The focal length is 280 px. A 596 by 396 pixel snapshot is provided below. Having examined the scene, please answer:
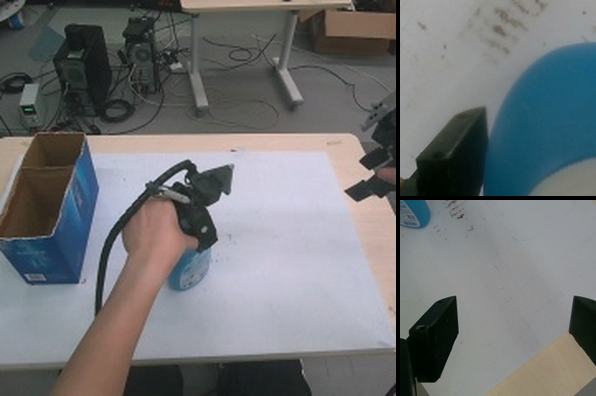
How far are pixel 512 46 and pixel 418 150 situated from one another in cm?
11.7

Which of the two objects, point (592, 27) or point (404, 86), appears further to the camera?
point (404, 86)

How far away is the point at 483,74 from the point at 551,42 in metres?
0.06

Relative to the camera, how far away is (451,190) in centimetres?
7.9

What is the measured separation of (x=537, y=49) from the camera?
21.2 cm

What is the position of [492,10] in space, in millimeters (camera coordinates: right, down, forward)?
(-3, -65, 216)

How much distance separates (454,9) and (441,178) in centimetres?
17.0

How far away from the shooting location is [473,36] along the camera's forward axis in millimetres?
222

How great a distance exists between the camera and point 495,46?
0.22 meters

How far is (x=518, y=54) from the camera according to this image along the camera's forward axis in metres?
0.22

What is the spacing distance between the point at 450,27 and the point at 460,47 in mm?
17

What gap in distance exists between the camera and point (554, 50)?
8.23 inches

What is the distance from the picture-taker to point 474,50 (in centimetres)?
22.3

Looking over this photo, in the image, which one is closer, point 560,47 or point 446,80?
point 560,47

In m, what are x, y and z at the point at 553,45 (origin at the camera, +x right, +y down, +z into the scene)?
(0.042, -0.040, 0.209)

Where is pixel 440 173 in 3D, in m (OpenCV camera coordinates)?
(-0.016, 0.021, 0.078)

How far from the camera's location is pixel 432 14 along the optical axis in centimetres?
22.7

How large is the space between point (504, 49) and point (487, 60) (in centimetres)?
1.6

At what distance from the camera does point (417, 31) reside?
23.2 cm

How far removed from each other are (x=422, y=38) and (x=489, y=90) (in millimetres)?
65
